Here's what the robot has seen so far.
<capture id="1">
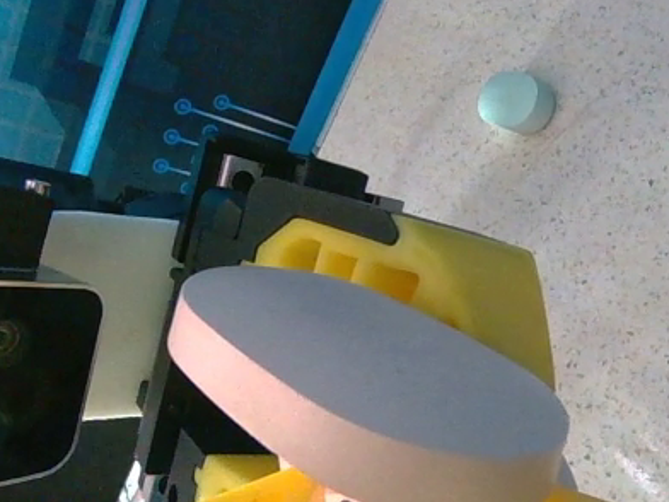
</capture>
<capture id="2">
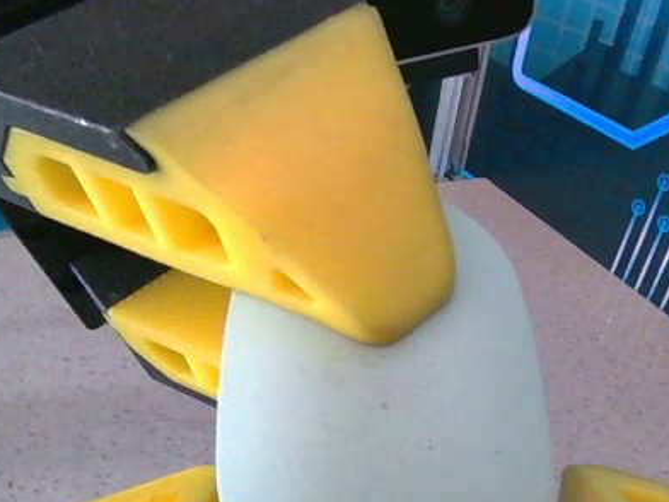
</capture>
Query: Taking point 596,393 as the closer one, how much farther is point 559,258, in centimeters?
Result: 19.5cm
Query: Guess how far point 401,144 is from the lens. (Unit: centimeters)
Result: 8.1cm
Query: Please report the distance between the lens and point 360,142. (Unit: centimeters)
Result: 8.0cm
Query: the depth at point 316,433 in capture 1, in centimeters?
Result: 6.9cm
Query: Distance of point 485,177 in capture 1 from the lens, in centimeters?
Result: 51.4cm
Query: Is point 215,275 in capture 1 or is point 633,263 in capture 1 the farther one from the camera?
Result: point 633,263 in capture 1
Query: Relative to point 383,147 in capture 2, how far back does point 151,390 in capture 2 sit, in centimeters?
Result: 44.5cm
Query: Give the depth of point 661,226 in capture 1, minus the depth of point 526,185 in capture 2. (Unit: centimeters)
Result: -47.7cm
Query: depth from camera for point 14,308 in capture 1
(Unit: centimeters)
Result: 13.0cm
